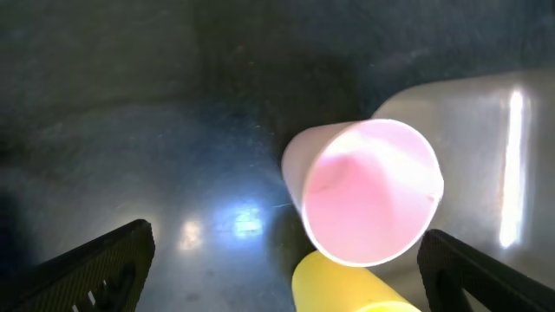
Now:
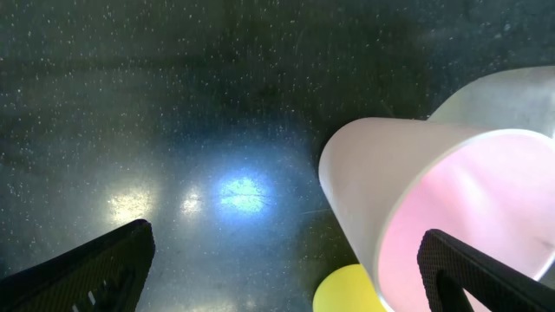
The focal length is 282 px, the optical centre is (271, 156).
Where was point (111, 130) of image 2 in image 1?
[122, 150]
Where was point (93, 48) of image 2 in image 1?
[109, 92]
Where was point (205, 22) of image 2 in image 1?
[188, 68]
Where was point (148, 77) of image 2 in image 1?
[149, 110]
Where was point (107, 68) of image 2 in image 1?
[118, 105]
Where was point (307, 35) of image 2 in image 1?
[263, 72]
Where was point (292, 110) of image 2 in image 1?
[257, 126]
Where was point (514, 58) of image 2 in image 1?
[424, 75]
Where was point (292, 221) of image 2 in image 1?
[267, 213]
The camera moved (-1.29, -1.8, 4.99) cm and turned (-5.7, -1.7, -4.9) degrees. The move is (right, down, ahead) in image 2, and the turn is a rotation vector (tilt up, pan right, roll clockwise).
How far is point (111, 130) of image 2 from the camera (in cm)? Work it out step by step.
In image 1: (122, 150)
Lens distortion: small
Corrected for the turn = (122, 150) rotated by (5.7, 1.7, 4.9) degrees = (133, 110)
Shift in x = 133 − 111 = 22 px
Pixels from centre = 133 − 271 = -138 px
Depth = (focal length × move right − pixels from centre × move ahead) ÷ shift = (282 × (-1.29) − (-138) × 4.99) ÷ 22 = (-363.78 − (-688.62)) ÷ 22 = 324.84 ÷ 22 = 14.8 cm
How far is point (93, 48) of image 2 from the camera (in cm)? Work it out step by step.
In image 1: (109, 92)
Lens distortion: small
Corrected for the turn = (109, 92) rotated by (5.7, 1.7, 4.9) degrees = (123, 49)
Shift in x = 123 − 93 = 30 px
Pixels from centre = 123 − 271 = -148 px
Depth = (focal length × move right − pixels from centre × move ahead) ÷ shift = (282 × (-1.29) − (-148) × 4.99) ÷ 30 = (-363.78 − (-738.52)) ÷ 30 = 374.74 ÷ 30 = 12.5 cm
